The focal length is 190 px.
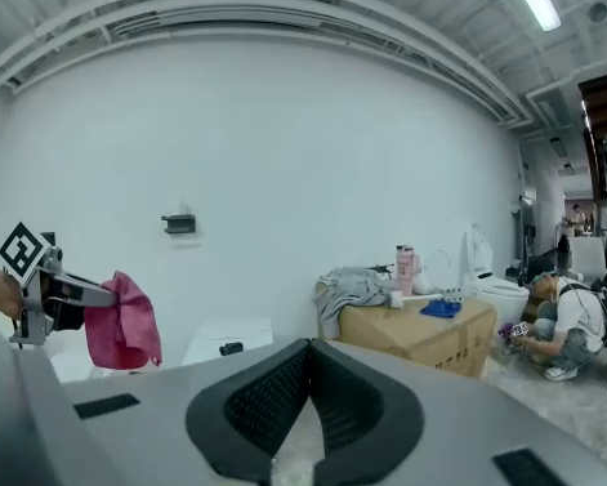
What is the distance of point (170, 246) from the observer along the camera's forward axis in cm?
102.2

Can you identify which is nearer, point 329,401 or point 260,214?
point 329,401

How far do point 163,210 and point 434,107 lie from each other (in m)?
2.458

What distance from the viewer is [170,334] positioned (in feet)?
3.349

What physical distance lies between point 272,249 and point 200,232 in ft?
1.427

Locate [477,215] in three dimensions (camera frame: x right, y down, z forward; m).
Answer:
(1.856, -0.306, 1.638)

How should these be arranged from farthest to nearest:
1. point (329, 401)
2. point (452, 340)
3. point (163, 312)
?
point (163, 312)
point (452, 340)
point (329, 401)

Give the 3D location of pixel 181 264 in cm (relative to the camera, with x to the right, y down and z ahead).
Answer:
(-71.8, 12.4, 103.7)

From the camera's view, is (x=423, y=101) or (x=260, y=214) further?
(x=423, y=101)

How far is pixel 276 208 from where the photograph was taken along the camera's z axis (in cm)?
115.7

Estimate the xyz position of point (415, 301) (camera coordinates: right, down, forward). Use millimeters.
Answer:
(503, 260, 773)

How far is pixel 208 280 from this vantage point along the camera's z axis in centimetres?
107.6

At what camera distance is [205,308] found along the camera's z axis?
1.073 meters

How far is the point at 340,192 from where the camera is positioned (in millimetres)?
1252

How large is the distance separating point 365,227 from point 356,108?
0.904m

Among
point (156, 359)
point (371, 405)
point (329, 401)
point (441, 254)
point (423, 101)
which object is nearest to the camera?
point (371, 405)

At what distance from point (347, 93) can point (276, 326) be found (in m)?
1.751

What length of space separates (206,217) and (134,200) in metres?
0.480

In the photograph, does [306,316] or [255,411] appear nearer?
[255,411]

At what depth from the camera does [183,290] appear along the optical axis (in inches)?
41.02

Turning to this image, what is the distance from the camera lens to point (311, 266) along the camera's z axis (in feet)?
4.008

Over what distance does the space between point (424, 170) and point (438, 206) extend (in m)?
0.341

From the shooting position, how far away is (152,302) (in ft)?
3.266
